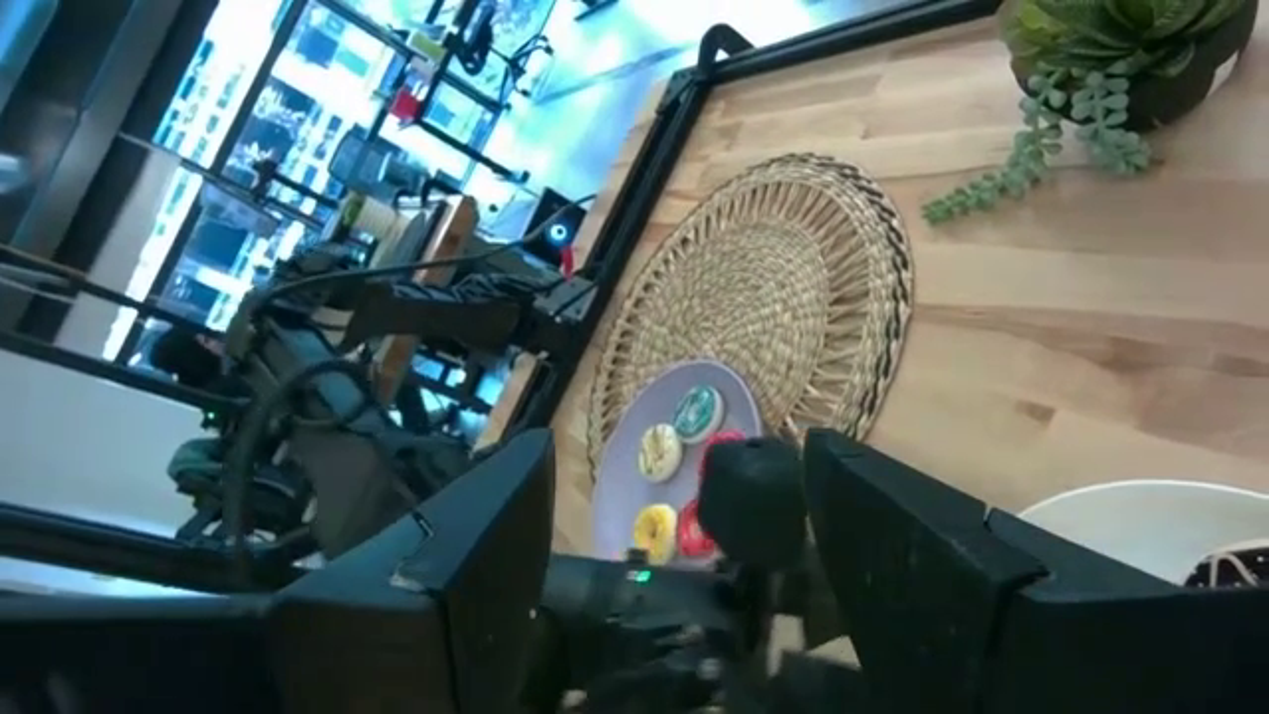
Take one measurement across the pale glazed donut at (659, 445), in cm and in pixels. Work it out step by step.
True span ~ 4.7 cm
Opposite edges: (661, 425), (661, 480)
Apparent span = 480 - 425 = 55 px
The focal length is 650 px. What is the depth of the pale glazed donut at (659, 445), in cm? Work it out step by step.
Depth = focal length * true span / apparent span = 650 * 4.7 / 55 = 55.5 cm
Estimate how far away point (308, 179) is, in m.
3.86
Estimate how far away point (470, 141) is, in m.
4.07
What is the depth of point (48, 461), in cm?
298.7
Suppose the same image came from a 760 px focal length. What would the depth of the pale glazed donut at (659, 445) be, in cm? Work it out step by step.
Depth = focal length * true span / apparent span = 760 * 4.7 / 55 = 64.9 cm
